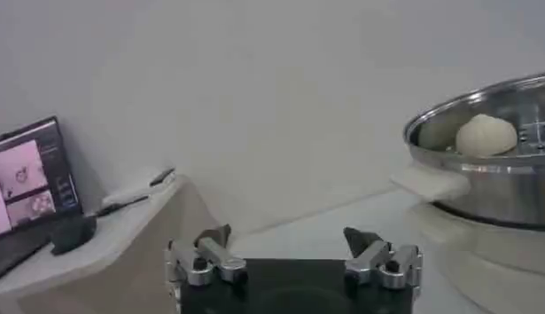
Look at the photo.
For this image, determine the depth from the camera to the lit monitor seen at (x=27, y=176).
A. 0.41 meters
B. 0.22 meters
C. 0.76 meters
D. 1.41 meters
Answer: C
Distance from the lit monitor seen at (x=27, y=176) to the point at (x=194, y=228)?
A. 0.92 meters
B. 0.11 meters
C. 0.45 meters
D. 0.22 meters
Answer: C
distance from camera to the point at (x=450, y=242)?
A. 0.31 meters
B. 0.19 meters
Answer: A
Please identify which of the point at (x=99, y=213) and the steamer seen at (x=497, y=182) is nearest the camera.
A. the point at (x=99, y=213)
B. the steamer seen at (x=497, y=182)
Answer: B
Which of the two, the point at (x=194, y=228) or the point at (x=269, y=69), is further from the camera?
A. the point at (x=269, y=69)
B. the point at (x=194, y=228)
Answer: B
